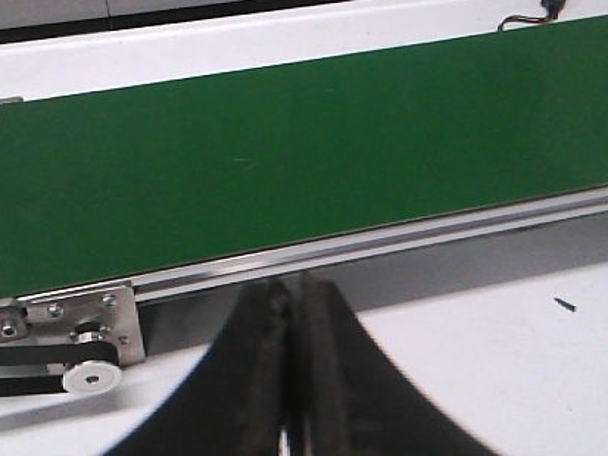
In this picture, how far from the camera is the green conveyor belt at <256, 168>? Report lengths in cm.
40.1cm
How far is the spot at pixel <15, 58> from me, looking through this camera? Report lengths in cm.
57.9cm
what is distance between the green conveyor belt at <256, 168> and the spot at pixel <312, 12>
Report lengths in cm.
28.2cm
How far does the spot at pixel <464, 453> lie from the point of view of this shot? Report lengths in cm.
7.3cm
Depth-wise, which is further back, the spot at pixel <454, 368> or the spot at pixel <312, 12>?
the spot at pixel <312, 12>
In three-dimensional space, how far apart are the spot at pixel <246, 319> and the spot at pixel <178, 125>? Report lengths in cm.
33.4cm
